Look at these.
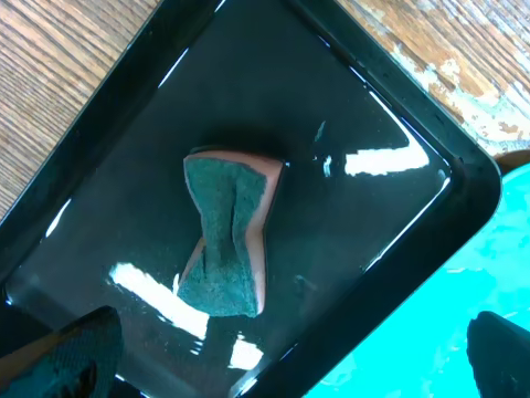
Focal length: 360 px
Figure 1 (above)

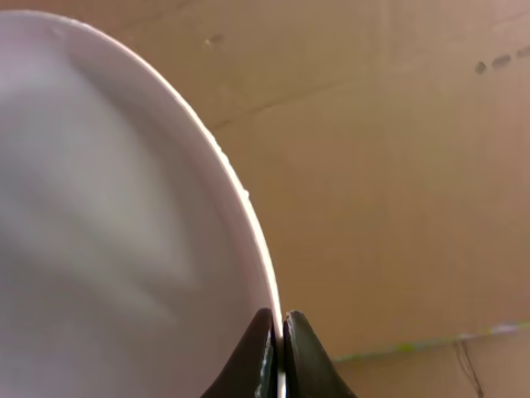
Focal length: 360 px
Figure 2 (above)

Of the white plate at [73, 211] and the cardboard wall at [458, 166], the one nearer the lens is the white plate.
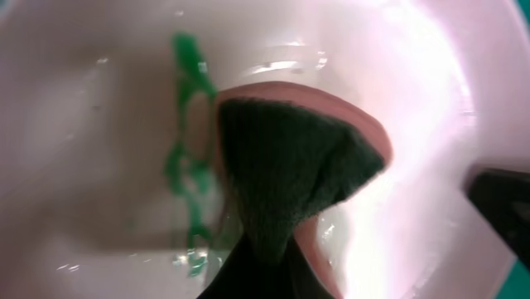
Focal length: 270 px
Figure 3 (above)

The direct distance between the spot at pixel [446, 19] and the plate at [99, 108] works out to 127mm.
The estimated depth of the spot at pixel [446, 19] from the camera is 101mm.
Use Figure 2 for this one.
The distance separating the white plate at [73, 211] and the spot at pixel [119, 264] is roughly 27mm.
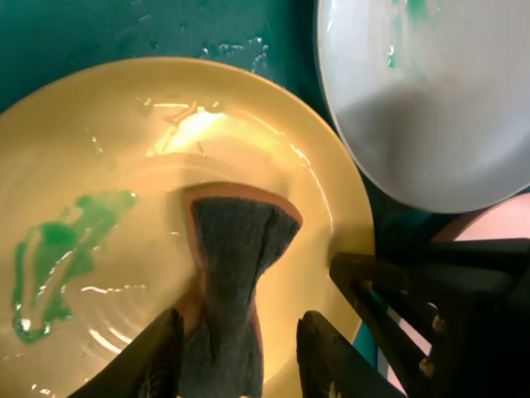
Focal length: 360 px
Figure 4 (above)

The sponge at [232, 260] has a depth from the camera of 140mm.
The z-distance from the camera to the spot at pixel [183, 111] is 149mm.
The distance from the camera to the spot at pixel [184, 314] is 162mm.
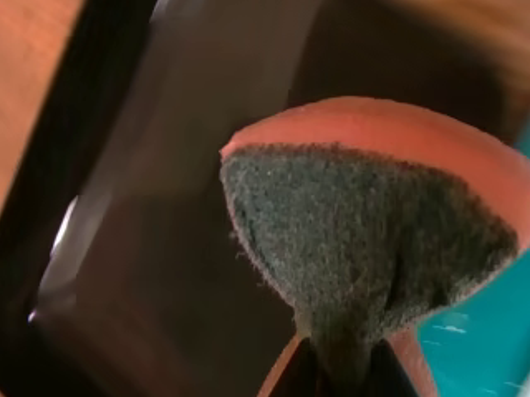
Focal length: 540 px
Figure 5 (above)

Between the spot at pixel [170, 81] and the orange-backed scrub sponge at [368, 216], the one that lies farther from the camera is the spot at pixel [170, 81].
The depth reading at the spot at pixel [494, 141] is 203mm.
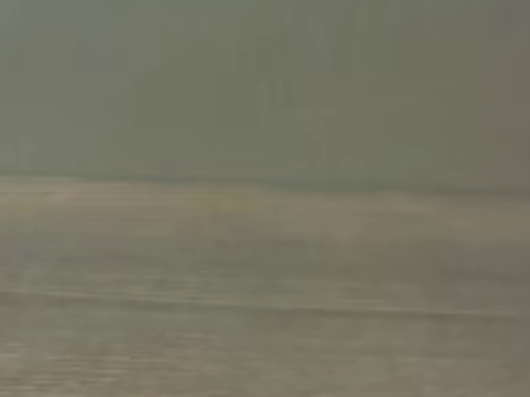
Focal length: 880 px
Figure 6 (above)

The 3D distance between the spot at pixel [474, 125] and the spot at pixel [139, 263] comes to 280mm.
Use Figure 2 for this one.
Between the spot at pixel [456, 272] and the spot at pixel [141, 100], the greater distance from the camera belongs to the spot at pixel [456, 272].
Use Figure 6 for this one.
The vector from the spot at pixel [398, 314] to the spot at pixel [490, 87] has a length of 219mm.
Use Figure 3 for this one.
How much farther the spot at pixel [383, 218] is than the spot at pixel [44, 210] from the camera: 28mm.
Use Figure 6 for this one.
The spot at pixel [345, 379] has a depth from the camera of 451mm.
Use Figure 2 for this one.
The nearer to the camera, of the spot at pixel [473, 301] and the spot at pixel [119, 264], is the spot at pixel [119, 264].
